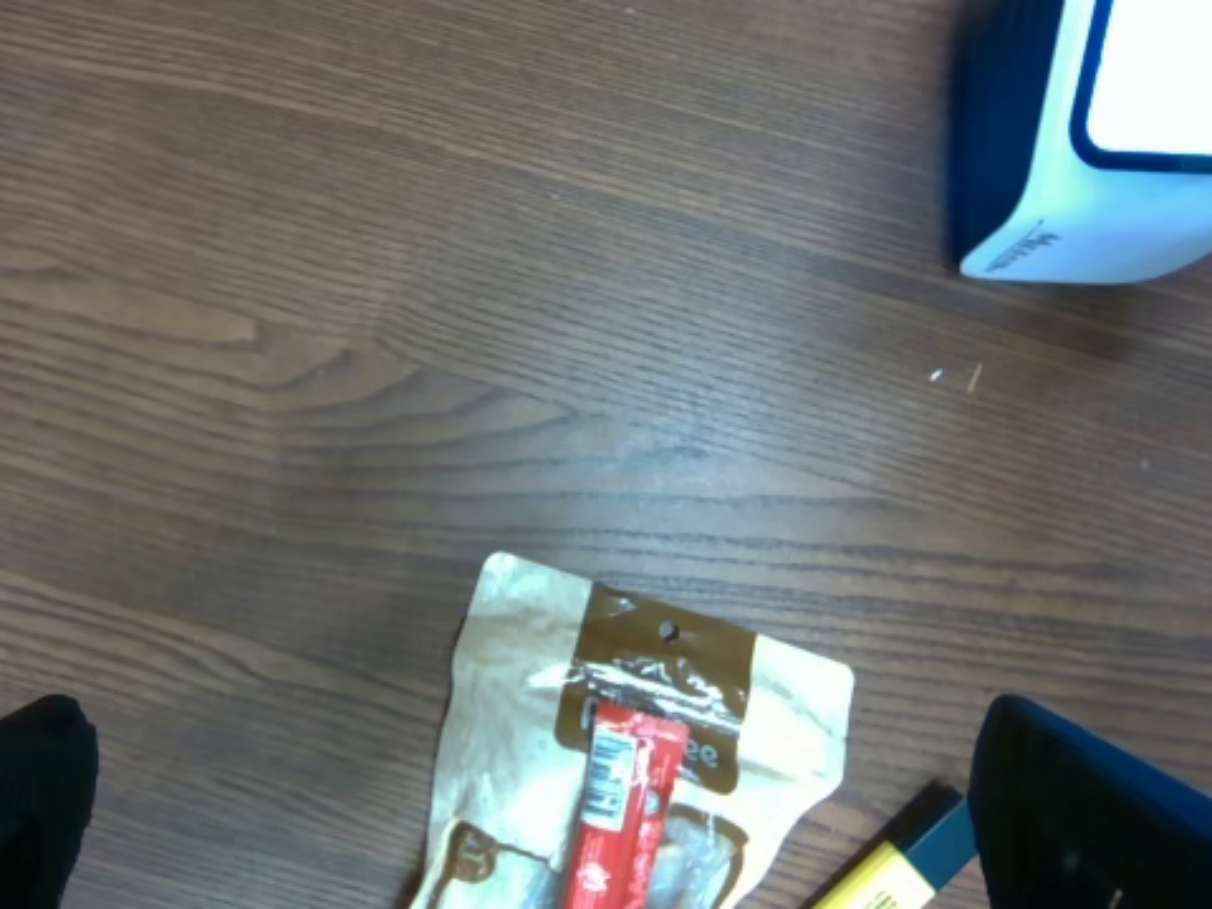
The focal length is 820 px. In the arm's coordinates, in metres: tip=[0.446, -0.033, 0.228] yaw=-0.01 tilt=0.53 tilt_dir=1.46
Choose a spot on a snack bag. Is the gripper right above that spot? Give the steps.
Snack bag: at (571, 645)
Going straight down, the gripper lands at: (486, 582)
Offset right in the picture ≈ 0.032 m
Offset up in the picture ≈ -0.023 m
Picture right, in the arm's axes = (cos(yaw), sin(yaw)) = (cos(-0.01), sin(-0.01)) = (1.000, -0.010)
Picture up, in the arm's axes = (-sin(yaw), cos(yaw)) = (0.010, 1.000)
Move = offset right × picture right + offset up × picture up = 0.032 × (1.000, -0.010) + (-0.023) × (0.010, 1.000) = (0.032, -0.023) m
Goal = tip + move = (0.446, -0.033) + (0.032, -0.023) = (0.478, -0.056) m
Length of the move = √(0.032² + (-0.023)²) = 0.039 m
Lined up (within 0.02 m)? 0.039 ≥ 0.02, so no
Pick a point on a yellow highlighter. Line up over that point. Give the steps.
Yellow highlighter: at (912, 862)
Going straight down, the gripper lands at: (486, 582)
Offset right in the picture ≈ 0.164 m
Offset up in the picture ≈ -0.104 m
Picture right, in the arm's axes = (cos(yaw), sin(yaw)) = (cos(-0.01), sin(-0.01)) = (1.000, -0.010)
Picture up, in the arm's axes = (-sin(yaw), cos(yaw)) = (0.010, 1.000)
Move = offset right × picture right + offset up × picture up = 0.164 × (1.000, -0.010) + (-0.104) × (0.010, 1.000) = (0.163, -0.106) m
Goal = tip + move = (0.446, -0.033) + (0.163, -0.106) = (0.609, -0.139) m
Length of the move = √(0.163² + (-0.106)²) = 0.194 m
Lined up before the move (within 0.02 m)? 0.194 ≥ 0.02, so no
